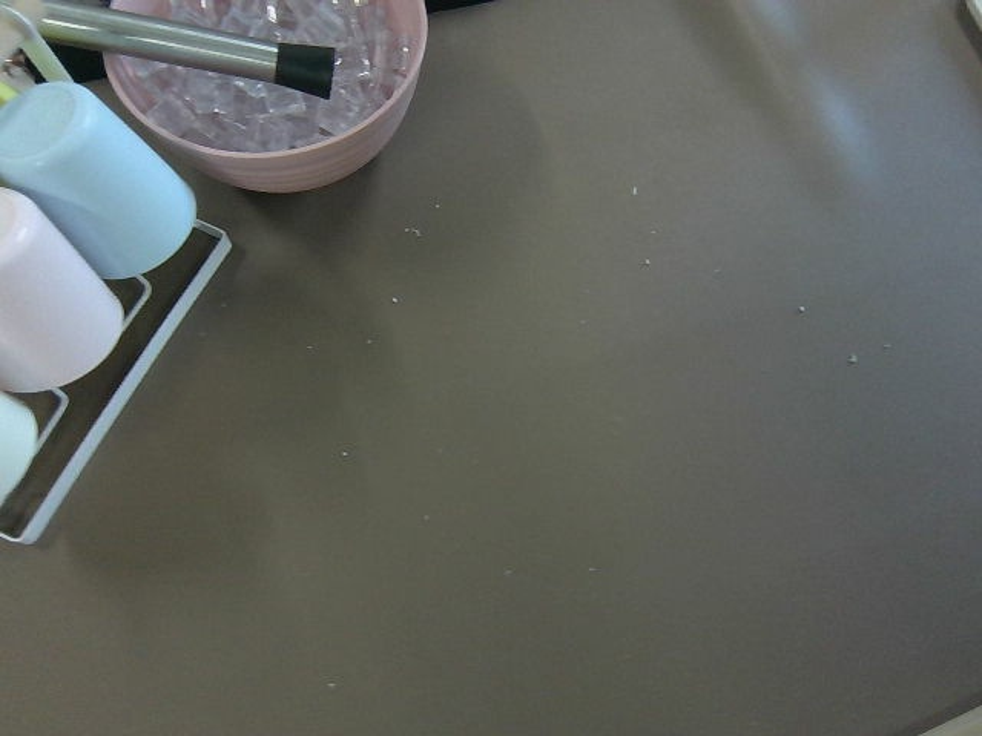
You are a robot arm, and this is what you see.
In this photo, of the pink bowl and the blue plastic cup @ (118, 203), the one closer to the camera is the blue plastic cup.
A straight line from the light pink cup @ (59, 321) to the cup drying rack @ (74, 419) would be 0.13 metres long.
